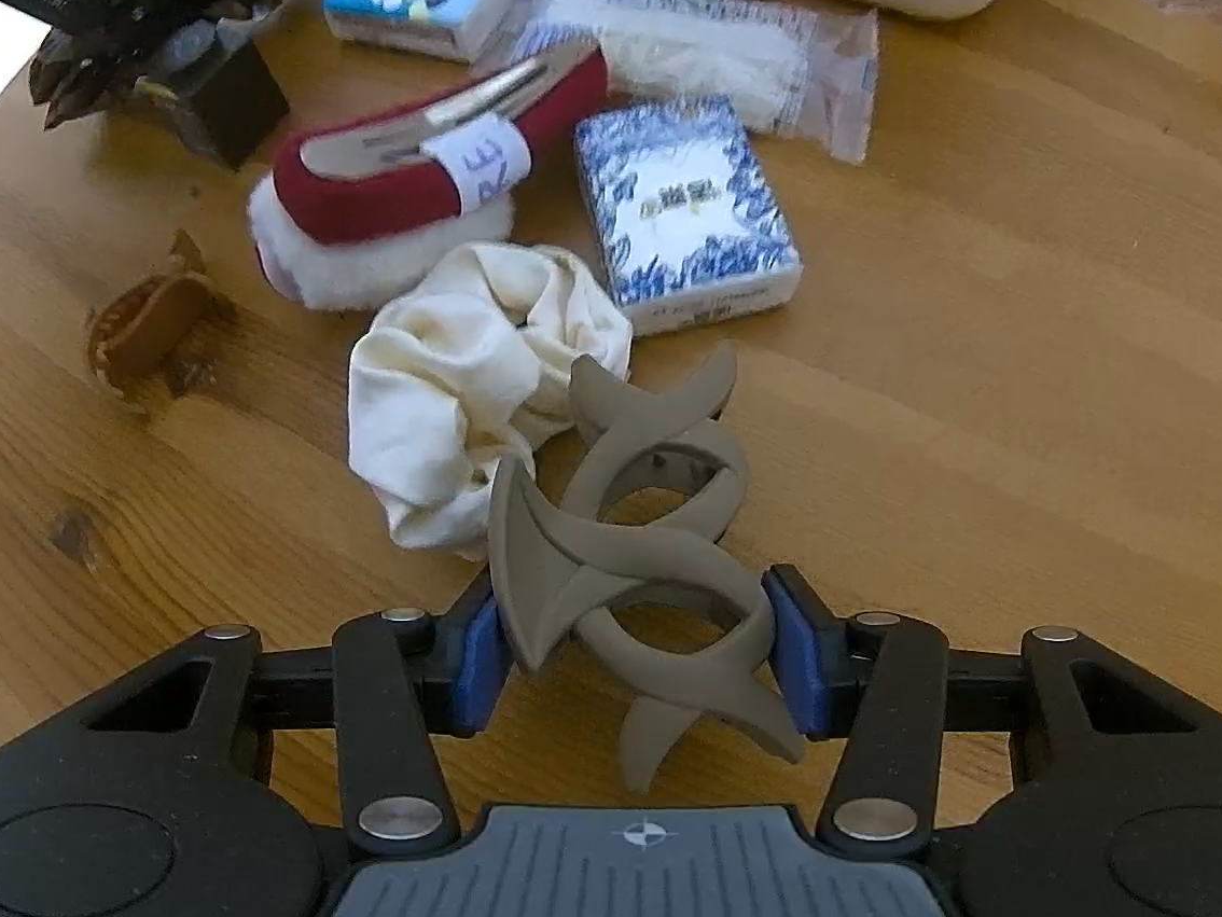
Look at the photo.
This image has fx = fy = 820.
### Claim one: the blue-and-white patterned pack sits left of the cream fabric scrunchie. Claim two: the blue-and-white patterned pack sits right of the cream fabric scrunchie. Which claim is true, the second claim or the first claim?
The second claim

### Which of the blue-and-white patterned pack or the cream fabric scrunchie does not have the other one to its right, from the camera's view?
The blue-and-white patterned pack

